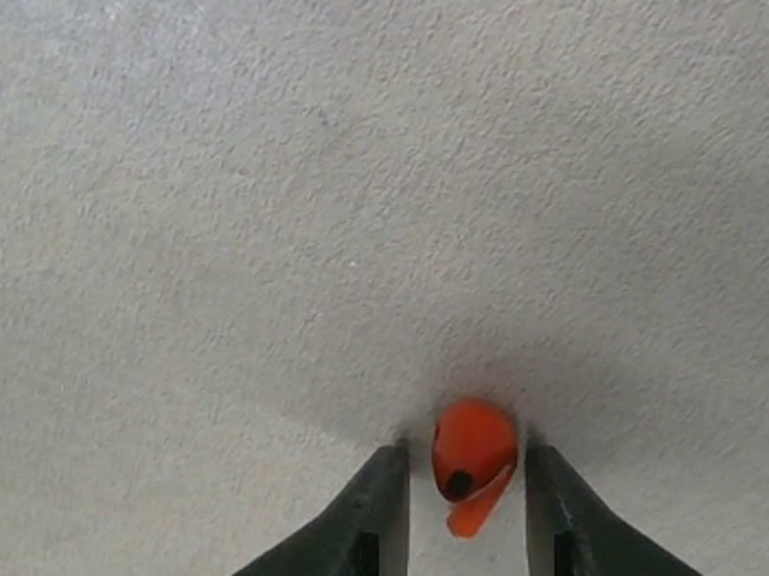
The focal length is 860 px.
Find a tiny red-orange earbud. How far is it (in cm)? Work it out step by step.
Location: (476, 436)
Edges: (434, 468), (515, 468)
Apparent span = 515 − 434 = 81 px
Actual span ≈ 1.4 cm
Distance from the camera = focal length × actual span / apparent span = 860 × 1.4 / 81 = 14.9 cm
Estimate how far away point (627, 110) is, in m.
0.11
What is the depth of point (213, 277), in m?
0.13
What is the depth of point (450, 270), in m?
0.13
